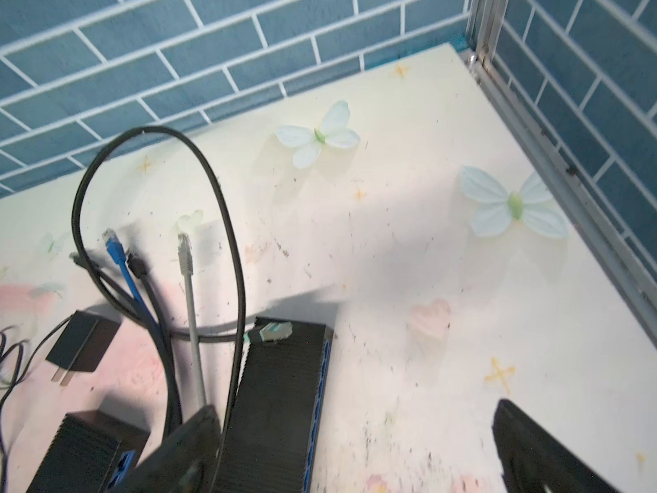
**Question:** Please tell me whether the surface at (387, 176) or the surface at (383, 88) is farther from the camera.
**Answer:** My answer is the surface at (383, 88).

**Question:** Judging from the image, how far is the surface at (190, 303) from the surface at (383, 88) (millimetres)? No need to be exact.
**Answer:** About 344 millimeters apart.

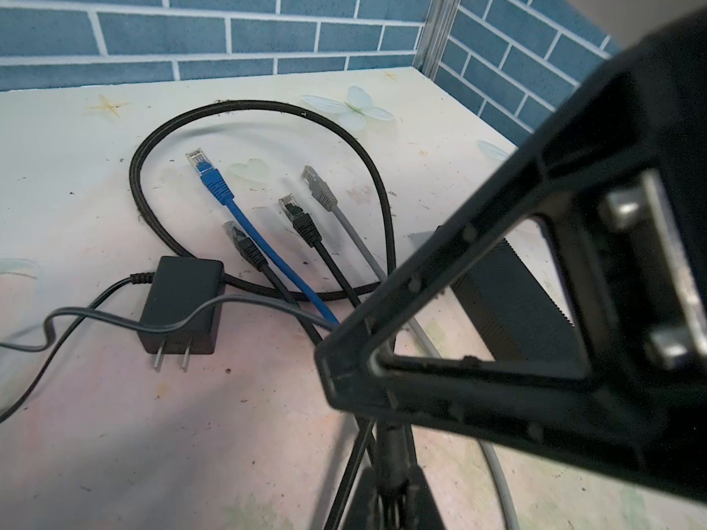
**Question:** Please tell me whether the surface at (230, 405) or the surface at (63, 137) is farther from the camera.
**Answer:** My answer is the surface at (63, 137).

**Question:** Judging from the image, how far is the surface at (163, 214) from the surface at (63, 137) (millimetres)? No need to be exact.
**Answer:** About 111 millimeters apart.

